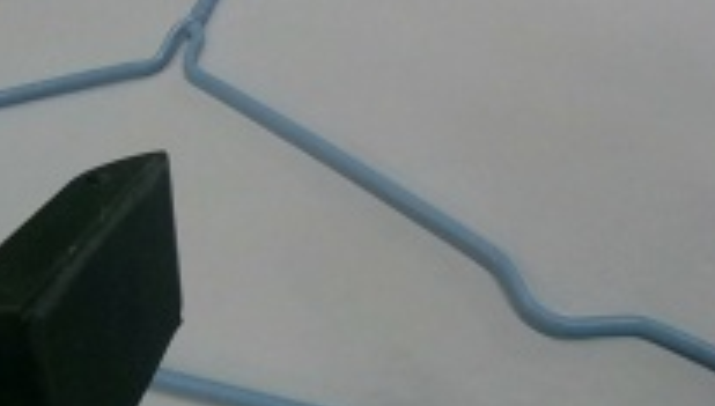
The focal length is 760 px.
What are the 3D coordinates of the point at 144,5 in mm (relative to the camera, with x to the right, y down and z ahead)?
(-78, -73, 276)

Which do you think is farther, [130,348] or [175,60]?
[175,60]

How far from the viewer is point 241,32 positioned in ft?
0.85

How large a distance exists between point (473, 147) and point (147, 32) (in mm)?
127

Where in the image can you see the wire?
[352, 171]

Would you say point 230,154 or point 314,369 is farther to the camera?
point 230,154

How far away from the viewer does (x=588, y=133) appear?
213mm

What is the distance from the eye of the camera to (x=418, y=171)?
0.22m

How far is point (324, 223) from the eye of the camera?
0.21 m

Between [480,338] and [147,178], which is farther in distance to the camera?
[480,338]

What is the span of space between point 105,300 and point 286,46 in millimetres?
186

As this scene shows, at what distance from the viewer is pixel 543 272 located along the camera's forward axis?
0.640ft

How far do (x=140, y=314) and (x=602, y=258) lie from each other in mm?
138

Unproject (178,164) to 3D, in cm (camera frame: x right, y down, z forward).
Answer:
(-5.5, -1.2, 23.6)

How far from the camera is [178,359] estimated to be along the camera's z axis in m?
0.20

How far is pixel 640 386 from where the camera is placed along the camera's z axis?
0.18 metres

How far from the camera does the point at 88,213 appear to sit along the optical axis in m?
0.08

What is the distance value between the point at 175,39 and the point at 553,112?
131mm
